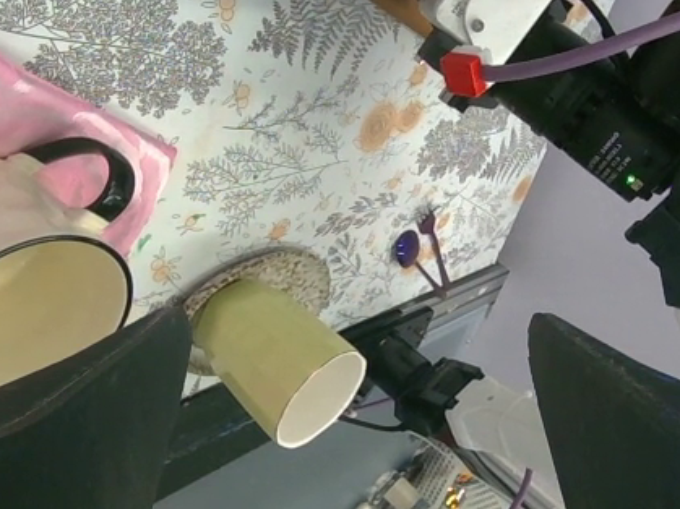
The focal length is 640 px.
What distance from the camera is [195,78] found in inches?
14.62

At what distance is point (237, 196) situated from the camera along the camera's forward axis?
17.77 inches

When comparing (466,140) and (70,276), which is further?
(466,140)

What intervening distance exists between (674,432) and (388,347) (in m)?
0.661

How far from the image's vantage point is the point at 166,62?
1.154 feet

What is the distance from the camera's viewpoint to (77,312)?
1.000 ft

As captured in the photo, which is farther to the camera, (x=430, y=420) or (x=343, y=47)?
(x=430, y=420)

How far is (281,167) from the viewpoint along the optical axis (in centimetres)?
46.8

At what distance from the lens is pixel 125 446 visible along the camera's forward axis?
11.3cm

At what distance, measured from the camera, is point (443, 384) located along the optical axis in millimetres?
673

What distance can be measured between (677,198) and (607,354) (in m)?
0.239

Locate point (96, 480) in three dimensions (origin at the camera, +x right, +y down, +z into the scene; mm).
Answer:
(-38, 35, 100)

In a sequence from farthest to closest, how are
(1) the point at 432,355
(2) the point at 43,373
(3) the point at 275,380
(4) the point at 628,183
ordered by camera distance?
(1) the point at 432,355 > (3) the point at 275,380 > (4) the point at 628,183 > (2) the point at 43,373

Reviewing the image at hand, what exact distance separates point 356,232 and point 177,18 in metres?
0.289

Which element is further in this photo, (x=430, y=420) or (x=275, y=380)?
(x=430, y=420)

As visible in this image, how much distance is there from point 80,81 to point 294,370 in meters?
0.214

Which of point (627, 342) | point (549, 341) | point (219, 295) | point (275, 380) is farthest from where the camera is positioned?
point (627, 342)

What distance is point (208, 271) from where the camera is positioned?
47.3 centimetres

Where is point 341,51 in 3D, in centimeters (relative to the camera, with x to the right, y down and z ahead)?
(0.1, -14.3, 44.5)

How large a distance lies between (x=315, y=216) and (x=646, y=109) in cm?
28.2

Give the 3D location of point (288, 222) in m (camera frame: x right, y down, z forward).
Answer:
(-0.041, -0.025, 0.509)

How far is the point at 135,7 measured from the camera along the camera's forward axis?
1.055 ft

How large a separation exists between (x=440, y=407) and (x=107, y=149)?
47.6 cm
